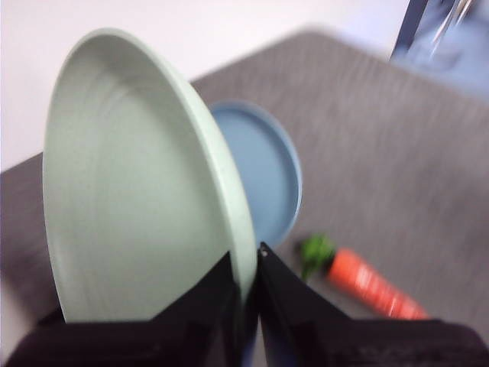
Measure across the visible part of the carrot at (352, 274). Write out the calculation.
Physical size ≈ 16.7 cm
Edge pixels: (301, 251), (420, 306)
Size in the image = √((420 − 301)² + (306 − 251)²) = 131 px
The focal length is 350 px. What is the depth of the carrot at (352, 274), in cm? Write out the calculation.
Distance from the camera = focal length × physical size / size in the image = 350 × 16.7 / 131 = 44.6 cm
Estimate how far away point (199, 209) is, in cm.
16.5
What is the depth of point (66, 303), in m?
0.229
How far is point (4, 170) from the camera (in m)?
0.584
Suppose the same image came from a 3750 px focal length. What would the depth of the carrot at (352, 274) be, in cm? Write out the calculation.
Distance from the camera = focal length × physical size / size in the image = 3750 × 16.7 / 131 = 478.1 cm
